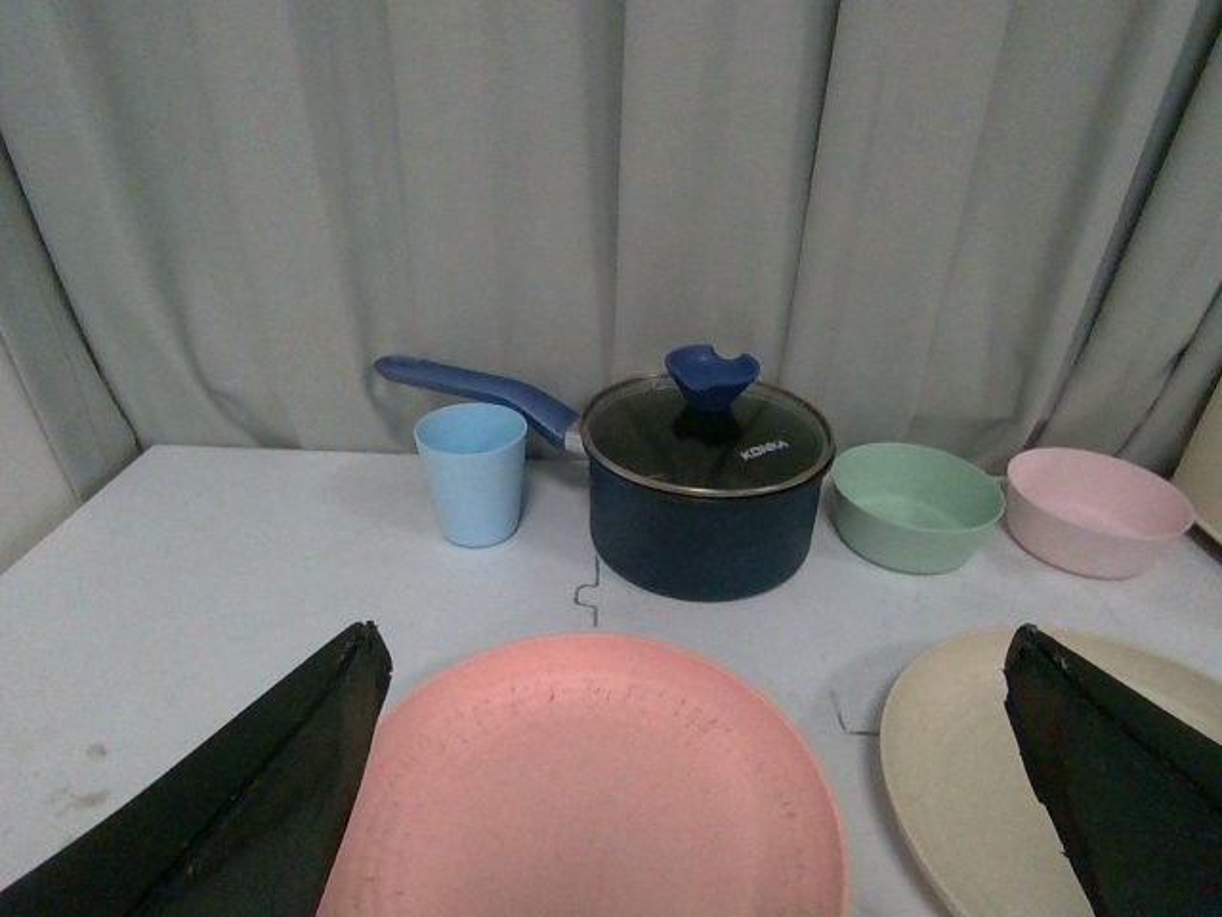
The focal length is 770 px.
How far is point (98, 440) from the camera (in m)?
0.61
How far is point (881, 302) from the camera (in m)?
0.54
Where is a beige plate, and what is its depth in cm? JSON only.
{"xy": [936, 698], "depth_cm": 41.5}
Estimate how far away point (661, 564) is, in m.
0.49
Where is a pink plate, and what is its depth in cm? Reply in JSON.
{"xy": [604, 774], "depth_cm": 38.2}
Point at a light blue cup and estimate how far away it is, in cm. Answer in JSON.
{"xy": [482, 501], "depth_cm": 52.6}
